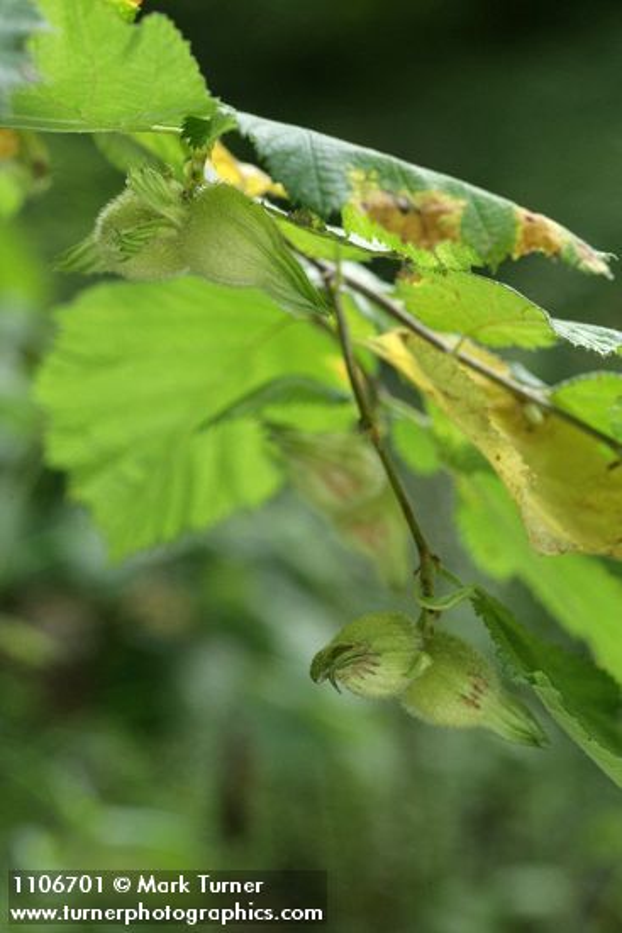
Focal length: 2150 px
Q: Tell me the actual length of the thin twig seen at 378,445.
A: 0.072 metres.
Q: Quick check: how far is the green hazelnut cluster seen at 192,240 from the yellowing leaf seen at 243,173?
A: 0.117 metres.
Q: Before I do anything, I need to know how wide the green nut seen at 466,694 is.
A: 0.015 metres.
